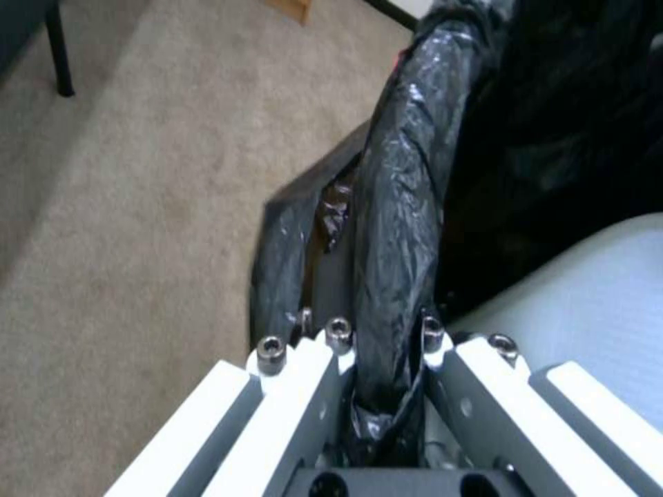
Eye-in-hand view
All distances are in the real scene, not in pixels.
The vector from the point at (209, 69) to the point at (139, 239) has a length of 450 mm.
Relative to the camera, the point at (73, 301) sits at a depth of 563 mm.
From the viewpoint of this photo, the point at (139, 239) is 651 mm away.
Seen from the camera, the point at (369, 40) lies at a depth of 1406 mm.
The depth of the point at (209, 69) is 926 mm.
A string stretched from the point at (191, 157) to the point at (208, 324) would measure 313 mm.
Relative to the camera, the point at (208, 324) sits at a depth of 640 mm.
